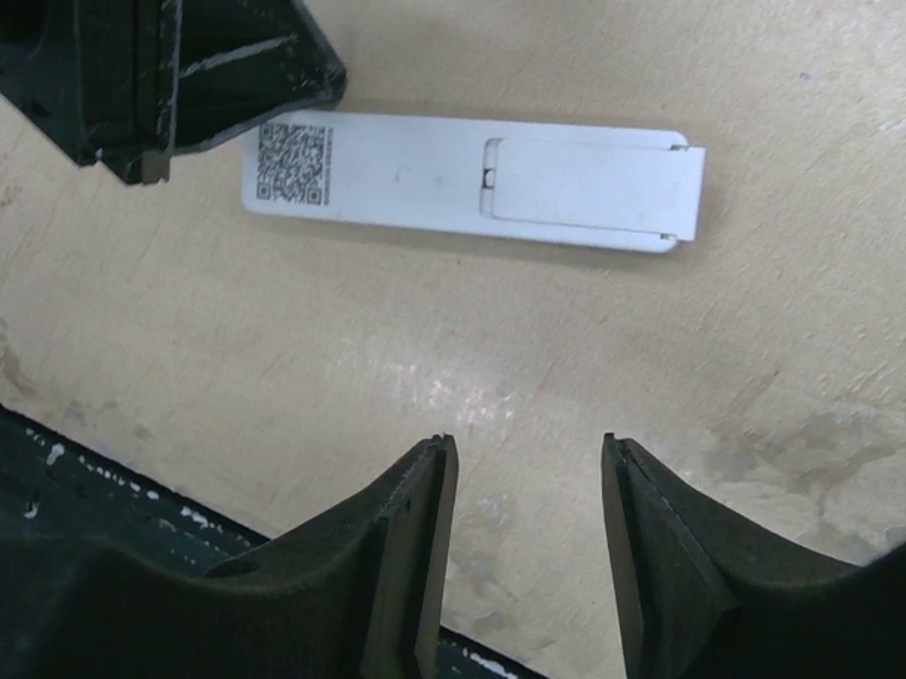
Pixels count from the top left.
Question: How far away is the black-and-white QR code label from the hand's fingertips?
A. 22.1 cm
B. 13.4 cm
C. 8.1 cm
Answer: B. 13.4 cm

